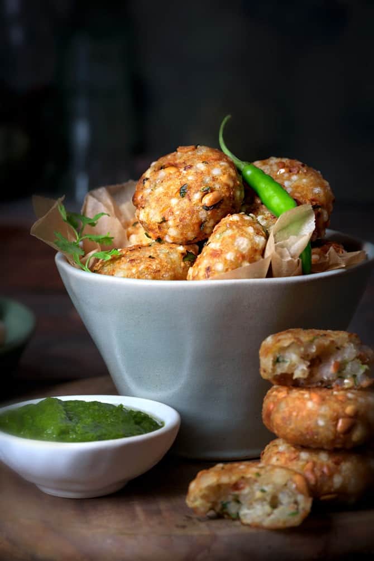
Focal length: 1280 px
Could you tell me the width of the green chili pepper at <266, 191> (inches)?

~0.4 in

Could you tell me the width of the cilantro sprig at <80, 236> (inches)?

~1.1 in

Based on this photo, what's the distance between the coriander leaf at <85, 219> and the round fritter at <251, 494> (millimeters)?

~183 mm

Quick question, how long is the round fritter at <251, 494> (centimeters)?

~5.1 cm

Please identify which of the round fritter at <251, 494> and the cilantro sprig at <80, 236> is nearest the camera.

the round fritter

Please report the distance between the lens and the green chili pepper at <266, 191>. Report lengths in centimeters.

~61.7 cm

